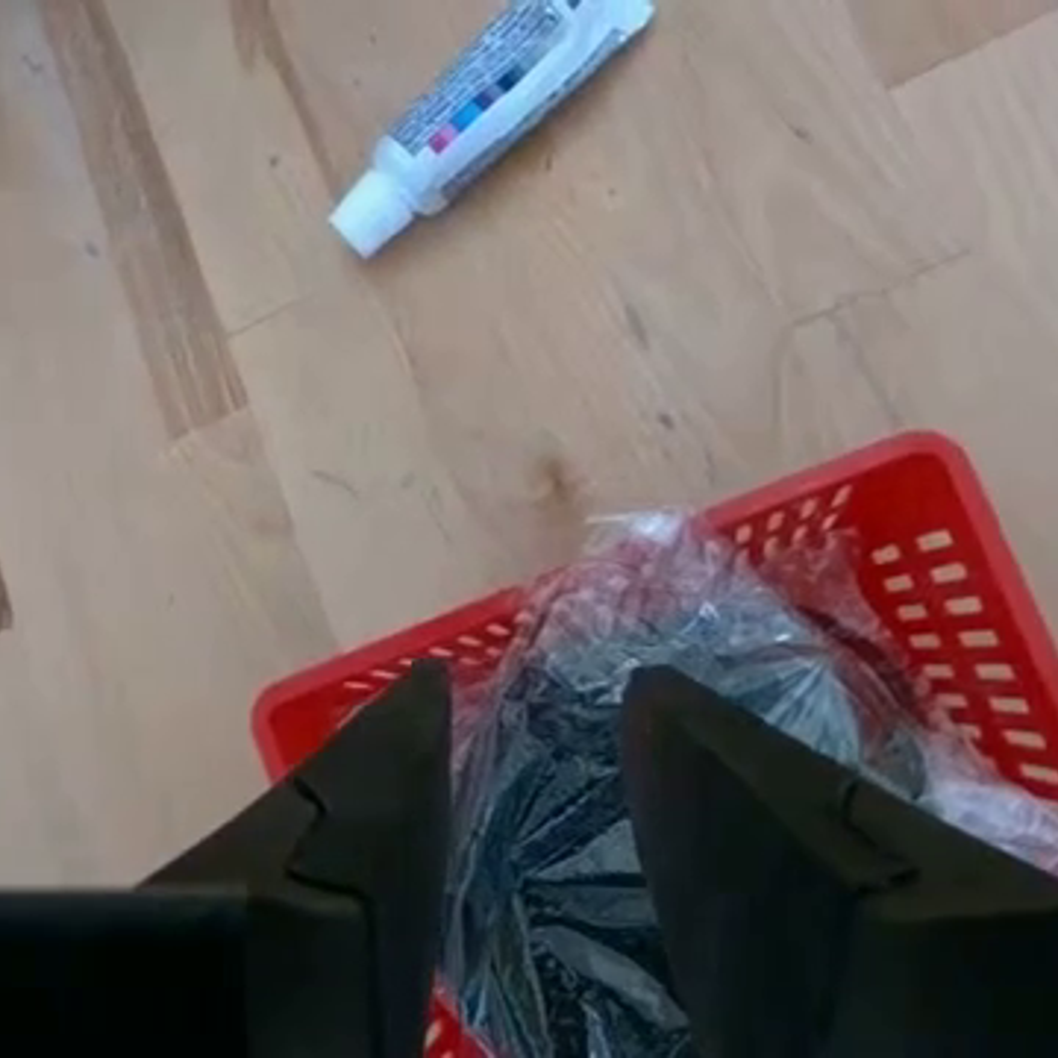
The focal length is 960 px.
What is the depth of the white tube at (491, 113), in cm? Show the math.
True span ≈ 2.5 cm
Endpoints: (451, 69), (516, 141)
Apparent span = √((516 - 451)² + (141 - 69)²) = 97 px
Distance = focal length · true span / apparent span = 960 · 2.5 / 97 = 24.7 cm
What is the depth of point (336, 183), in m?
0.274
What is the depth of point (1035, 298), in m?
0.228
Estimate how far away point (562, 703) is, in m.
0.177
